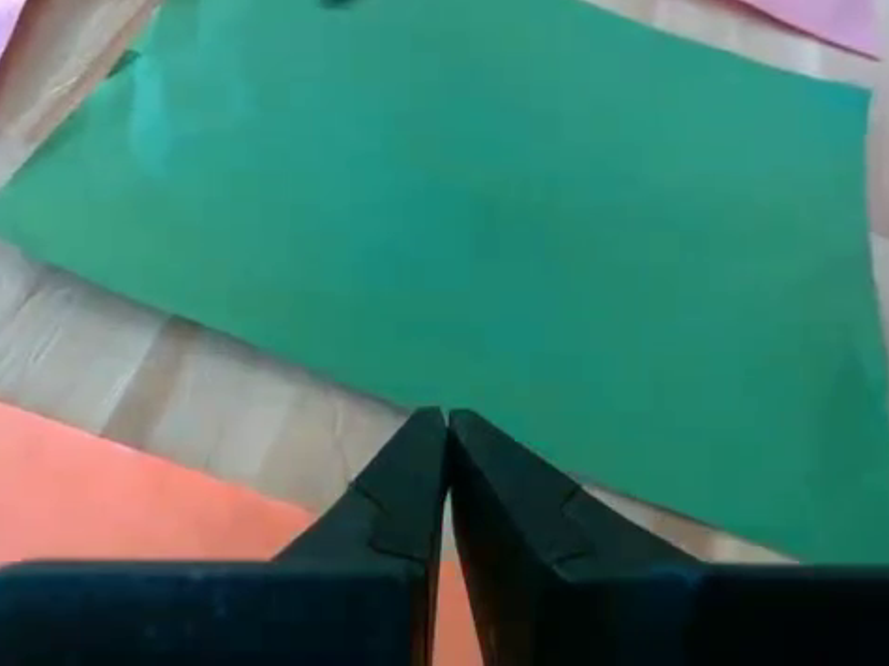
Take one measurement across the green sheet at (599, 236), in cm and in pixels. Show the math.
Real span ≈ 30.6 cm
Edge pixels: (132, 62), (882, 342)
Span in the image = √((882 − 132)² + (342 − 62)²) = 801 px
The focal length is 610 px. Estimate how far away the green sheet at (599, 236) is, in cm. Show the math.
Depth = focal length × real span / span in the image = 610 × 30.6 / 801 = 23.3 cm
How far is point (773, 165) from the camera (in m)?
0.27
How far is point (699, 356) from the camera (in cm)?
21.3
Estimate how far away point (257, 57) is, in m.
0.24
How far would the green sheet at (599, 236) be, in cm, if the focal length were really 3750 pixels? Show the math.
Depth = focal length × real span / span in the image = 3750 × 30.6 / 801 = 143.3 cm
